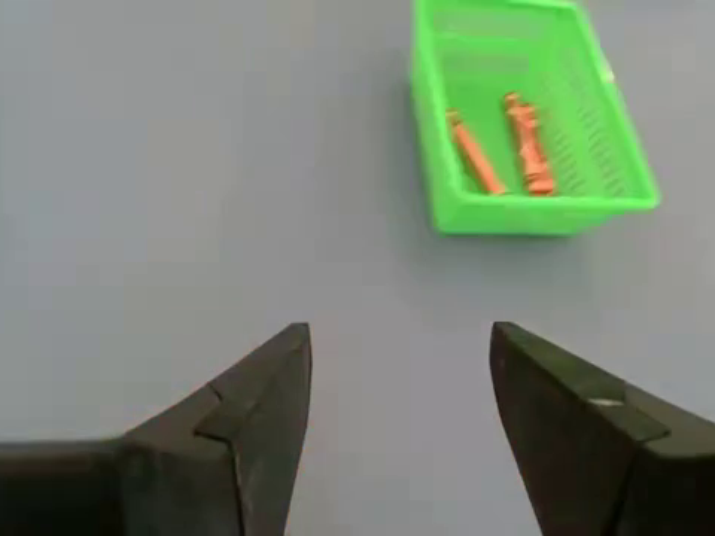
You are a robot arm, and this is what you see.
- If I drew a straight line from the point at (486, 261) to the point at (617, 331), how long would it be (centimetres)? Roughly is fine. Leave out the unit.
= 8
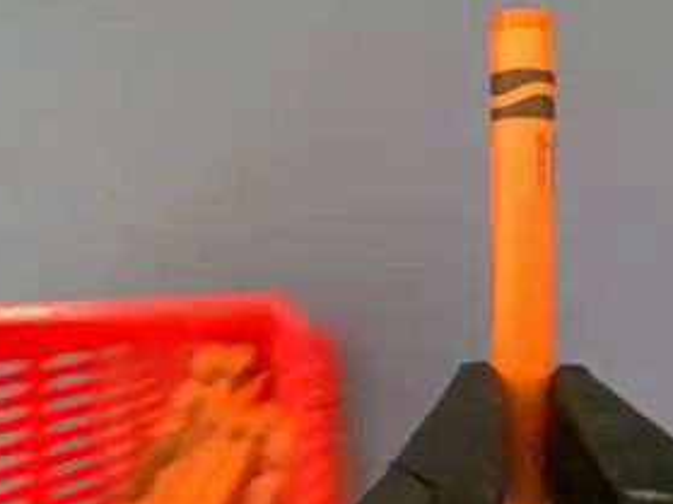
- If I drew a straight line from the point at (570, 85) to the point at (336, 95), how long would it be (centimetres)? Roughly is fine. Leave out the unit.
= 7
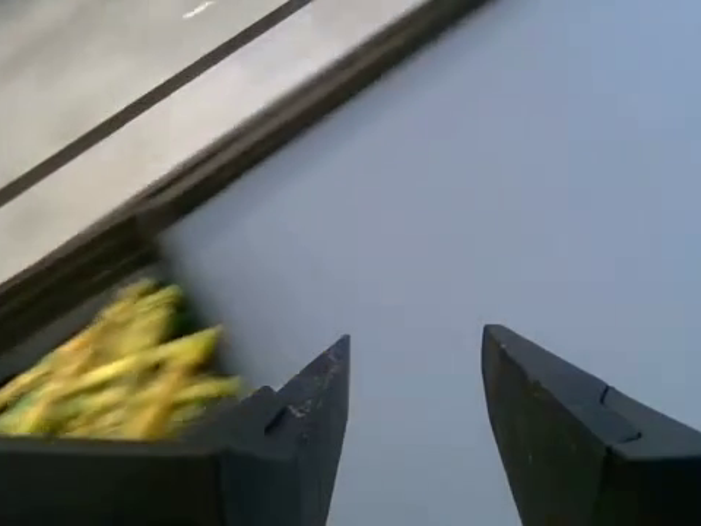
- If I drew a straight line from the point at (694, 465) to the point at (583, 326), how long would it be (centimetres)? Roughly is fine. Leave out the unit.
= 20
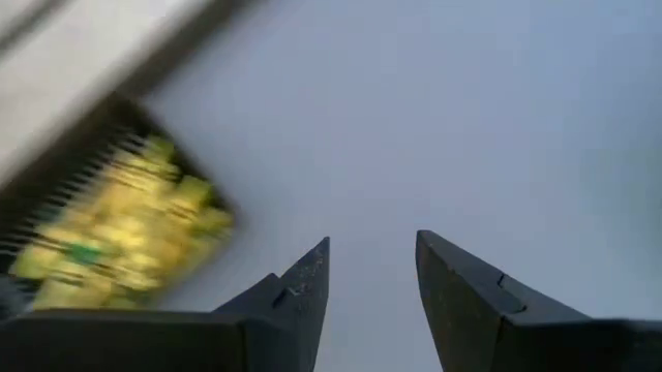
- If I drew a straight line from the point at (599, 191) to the point at (86, 102), how long would it be (centimetres)? Roughly is fine. Leave out the unit.
= 38
